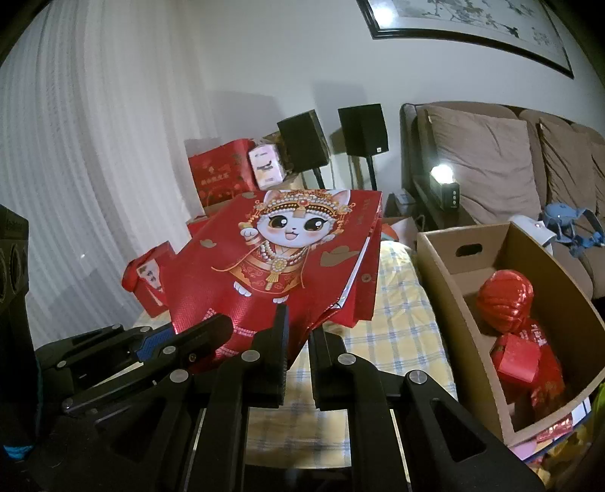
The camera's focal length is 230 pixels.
I wonder if point (227, 234) is further away from the camera than point (151, 335). Return a boolean.
true
Depth-wise, point (351, 404) or point (409, 144): which comes first?
point (351, 404)
Which lies at the greater depth: point (385, 207) or point (433, 357)?
point (385, 207)
I'm wondering how far point (227, 234) is from point (385, 207).
45.7 in
Along the viewing direction, how far away is point (326, 95)?
38.2 in
Distance, point (351, 404) to point (433, 357)?
9.0 in
dist point (409, 144) to point (151, 335)?
47.2 in
